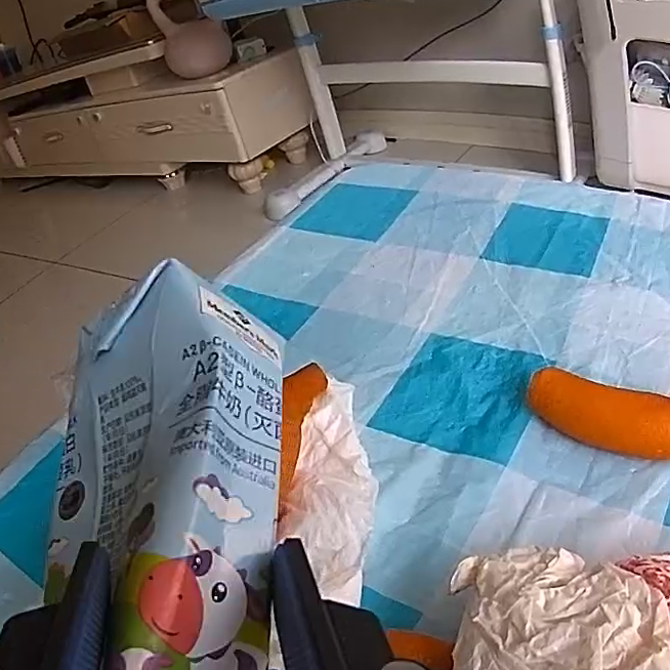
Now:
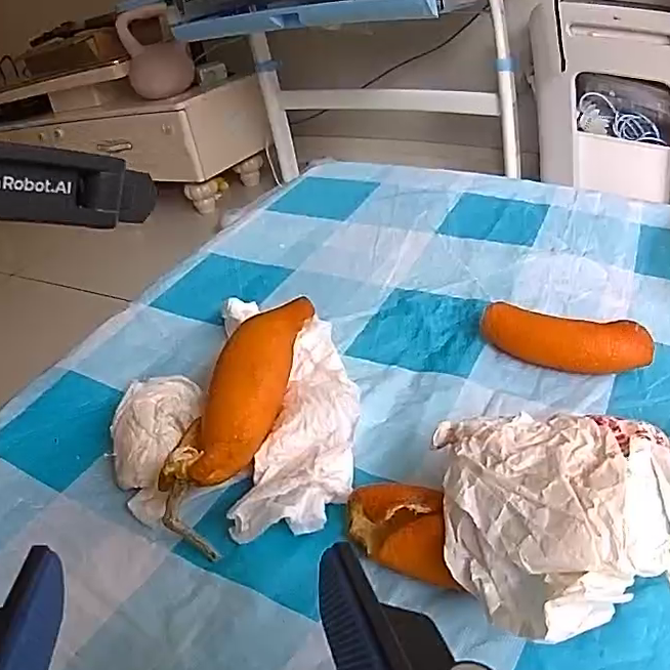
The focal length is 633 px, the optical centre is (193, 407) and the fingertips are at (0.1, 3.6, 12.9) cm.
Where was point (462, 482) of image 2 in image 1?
[474, 660]
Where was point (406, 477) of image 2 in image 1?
[421, 610]
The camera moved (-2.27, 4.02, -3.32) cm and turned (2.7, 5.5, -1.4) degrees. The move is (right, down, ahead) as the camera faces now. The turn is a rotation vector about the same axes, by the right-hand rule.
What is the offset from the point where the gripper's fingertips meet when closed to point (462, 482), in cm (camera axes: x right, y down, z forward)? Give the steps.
In image 1: (474, 660)
Lens distortion: too large to triangulate
Estimated depth ≈ 15.0 cm
Right of the camera ≈ 6.9 cm
Down from the camera ≈ 1.9 cm
From the fingertips = (right, down, depth) − fingertips = (6.9, 1.9, 15.0) − (0.1, 3.6, 12.9) = (6.8, -1.7, 2.1) cm
If I closed now, would that point be between the fingertips? no
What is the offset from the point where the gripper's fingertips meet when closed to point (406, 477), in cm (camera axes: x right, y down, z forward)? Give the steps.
In image 1: (421, 610)
Lens distortion: noticeable, but triangulation still works here
With the camera's turn undone = (421, 610) rotated by (-2.7, -5.5, 1.4) degrees = (352, 642)
Parallax in y = 642 − 477 = 165 px
Pixels from centre = 642 − 407 = 235 px
Depth = (focal length × move down − pixels from centre × move ahead) ÷ parallax = (633 × 4.02 − 235 × (-3.32)) ÷ 165 = (2544.66 − (-780.2)) ÷ 165 = 3324.86 ÷ 165 = 20.2 cm
Right of the camera ≈ 7.1 cm
Down from the camera ≈ 2.3 cm
From the fingertips = (right, down, depth) − fingertips = (7.1, 2.3, 20.2) − (0.1, 3.6, 12.9) = (7.0, -1.3, 7.3) cm
If I closed now, would that point be between the fingertips? no
